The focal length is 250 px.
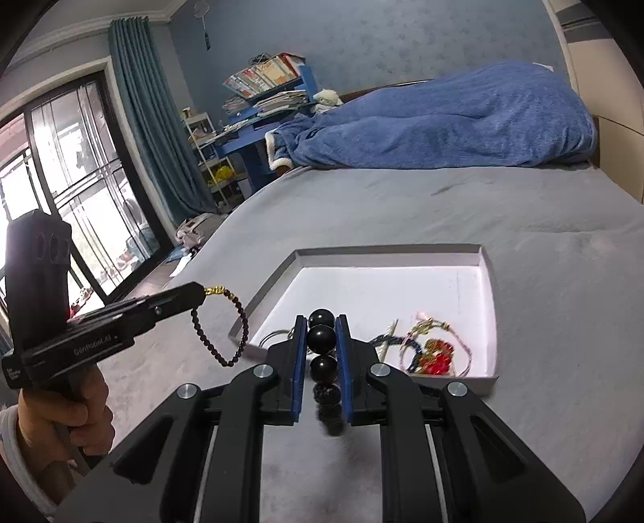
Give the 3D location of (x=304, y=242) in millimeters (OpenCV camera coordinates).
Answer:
(-32, -44, 511)

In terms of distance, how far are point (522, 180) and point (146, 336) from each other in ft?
3.169

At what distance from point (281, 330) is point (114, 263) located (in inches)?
85.82

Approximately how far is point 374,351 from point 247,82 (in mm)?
1976

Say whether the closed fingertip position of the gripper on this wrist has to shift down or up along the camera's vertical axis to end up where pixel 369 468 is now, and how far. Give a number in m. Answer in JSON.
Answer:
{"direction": "down", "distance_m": 0.129}

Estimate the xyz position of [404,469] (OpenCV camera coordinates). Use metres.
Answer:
(0.019, 0.047, 0.039)

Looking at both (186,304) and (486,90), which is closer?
(186,304)

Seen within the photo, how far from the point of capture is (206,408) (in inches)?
2.48

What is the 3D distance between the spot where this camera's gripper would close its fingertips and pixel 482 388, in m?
0.153

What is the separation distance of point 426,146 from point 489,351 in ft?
2.584

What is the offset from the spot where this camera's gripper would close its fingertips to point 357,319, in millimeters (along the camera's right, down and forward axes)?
(45, 30, 163)

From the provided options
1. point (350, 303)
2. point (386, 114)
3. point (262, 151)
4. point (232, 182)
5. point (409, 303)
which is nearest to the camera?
point (409, 303)

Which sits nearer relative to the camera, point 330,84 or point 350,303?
point 350,303

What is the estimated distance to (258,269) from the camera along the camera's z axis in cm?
47.1

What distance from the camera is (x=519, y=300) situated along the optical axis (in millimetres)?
223

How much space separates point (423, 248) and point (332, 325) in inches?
9.45

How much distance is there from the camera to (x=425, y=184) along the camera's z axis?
0.591 metres

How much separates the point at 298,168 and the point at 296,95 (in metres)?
0.574

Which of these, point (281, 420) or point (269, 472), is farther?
point (269, 472)

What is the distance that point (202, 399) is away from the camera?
0.207 ft

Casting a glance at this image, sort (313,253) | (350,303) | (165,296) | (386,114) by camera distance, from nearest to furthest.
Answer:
(165,296)
(350,303)
(313,253)
(386,114)

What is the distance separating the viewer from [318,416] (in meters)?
0.201

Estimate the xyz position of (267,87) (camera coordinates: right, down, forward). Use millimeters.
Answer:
(-365, -1256, 1401)

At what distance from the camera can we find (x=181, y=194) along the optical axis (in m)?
1.780

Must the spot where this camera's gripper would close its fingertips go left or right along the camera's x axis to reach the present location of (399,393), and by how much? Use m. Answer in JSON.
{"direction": "right", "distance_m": 0.024}

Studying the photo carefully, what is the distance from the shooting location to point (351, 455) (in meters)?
0.161

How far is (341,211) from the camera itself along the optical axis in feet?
1.935
